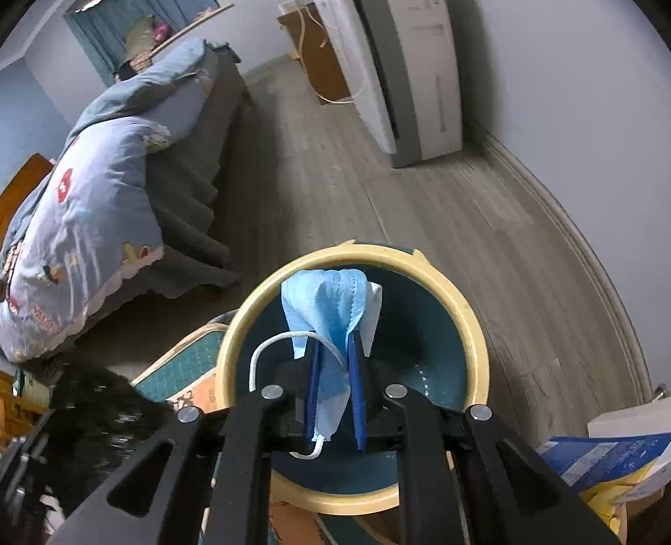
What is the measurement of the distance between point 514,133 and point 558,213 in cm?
21.2

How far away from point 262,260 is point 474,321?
0.578 metres

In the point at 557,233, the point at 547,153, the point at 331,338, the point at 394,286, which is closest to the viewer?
the point at 331,338

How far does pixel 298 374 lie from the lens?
0.289 ft

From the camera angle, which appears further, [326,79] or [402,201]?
[326,79]

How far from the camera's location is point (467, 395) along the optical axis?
183 millimetres

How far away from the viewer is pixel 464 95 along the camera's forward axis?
0.586 m

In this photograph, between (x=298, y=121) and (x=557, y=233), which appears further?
(x=298, y=121)

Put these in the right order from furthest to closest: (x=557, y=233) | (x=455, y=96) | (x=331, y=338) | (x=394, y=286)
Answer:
(x=455, y=96)
(x=557, y=233)
(x=394, y=286)
(x=331, y=338)

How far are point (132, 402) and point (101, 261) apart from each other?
1.291 ft

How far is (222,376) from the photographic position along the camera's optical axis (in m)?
0.248

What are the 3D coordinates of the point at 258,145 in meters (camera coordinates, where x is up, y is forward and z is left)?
(0.554, 1.058, 0.333)

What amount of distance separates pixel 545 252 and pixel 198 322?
2.839ft

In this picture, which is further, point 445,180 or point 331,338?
point 445,180

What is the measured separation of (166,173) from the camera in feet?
1.698

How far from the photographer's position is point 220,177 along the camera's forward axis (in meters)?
1.018

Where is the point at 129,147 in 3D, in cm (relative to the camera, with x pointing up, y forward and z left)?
(20.8, 31.4, 33.9)

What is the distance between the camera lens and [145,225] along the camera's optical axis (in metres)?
0.357

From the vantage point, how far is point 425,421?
0.062m

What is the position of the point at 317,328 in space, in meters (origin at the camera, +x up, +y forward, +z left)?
(-0.024, 0.117, 0.008)

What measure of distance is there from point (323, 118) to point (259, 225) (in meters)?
0.600

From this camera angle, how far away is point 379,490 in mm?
164

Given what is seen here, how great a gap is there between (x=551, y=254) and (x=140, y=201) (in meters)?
0.793
